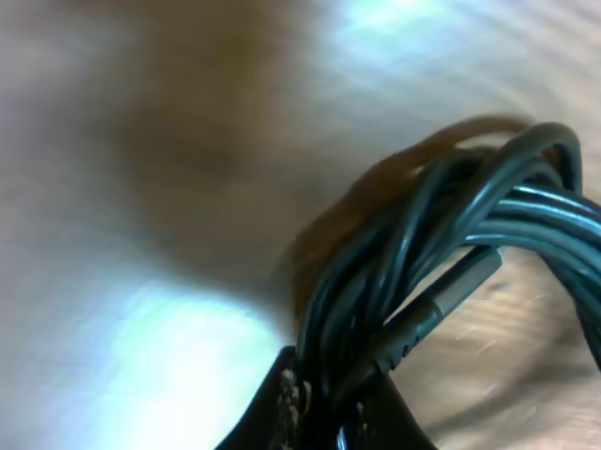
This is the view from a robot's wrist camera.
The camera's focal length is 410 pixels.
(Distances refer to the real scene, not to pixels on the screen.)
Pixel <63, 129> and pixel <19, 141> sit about 0.8cm from each other.
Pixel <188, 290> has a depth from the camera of 9.6cm.
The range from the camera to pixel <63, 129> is 7.9cm.
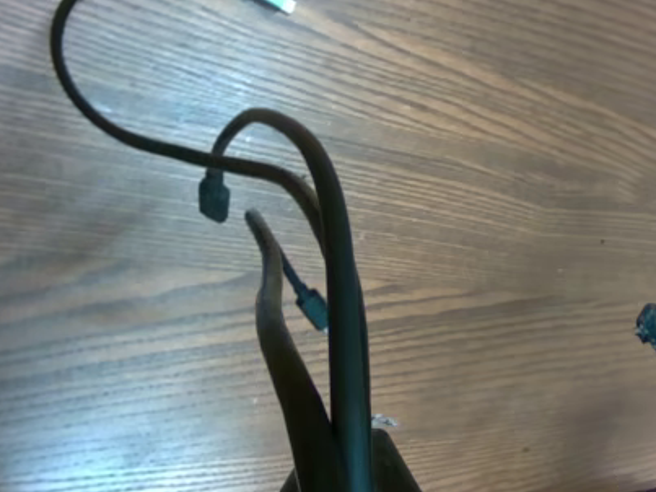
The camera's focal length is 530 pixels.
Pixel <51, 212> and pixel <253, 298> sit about 11.9cm from each other.
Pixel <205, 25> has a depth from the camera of 29.9cm.
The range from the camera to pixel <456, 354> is 40.4cm.
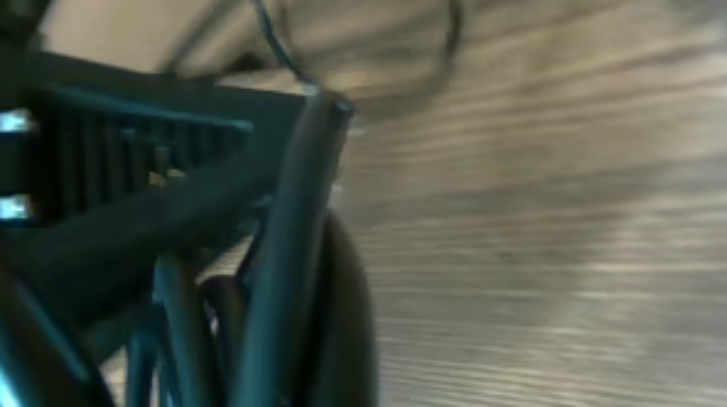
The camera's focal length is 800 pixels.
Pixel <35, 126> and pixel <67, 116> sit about 0.8cm from each other.
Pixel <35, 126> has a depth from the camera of 16.3cm.
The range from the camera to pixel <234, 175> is 15.7cm.
